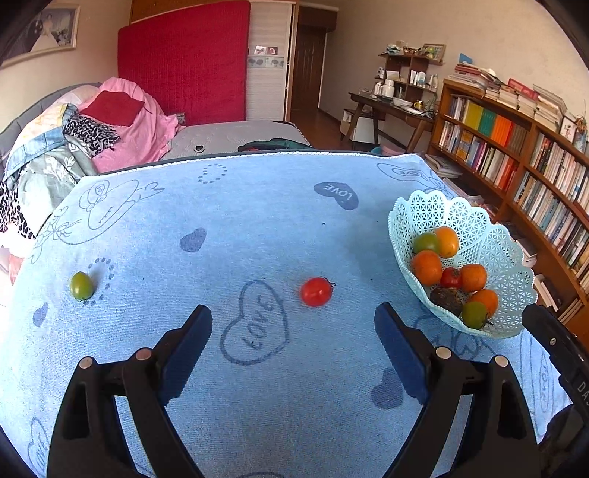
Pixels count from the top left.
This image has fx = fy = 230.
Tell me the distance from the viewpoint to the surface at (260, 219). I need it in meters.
0.28 m or so.
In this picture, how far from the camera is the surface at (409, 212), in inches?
Estimated at 10 in.
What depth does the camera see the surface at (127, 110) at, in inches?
That's 43 in.
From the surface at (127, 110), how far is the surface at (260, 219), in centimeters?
Approximately 166 cm.
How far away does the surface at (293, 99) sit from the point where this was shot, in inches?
That's 178 in.
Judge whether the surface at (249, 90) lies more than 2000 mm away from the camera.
yes
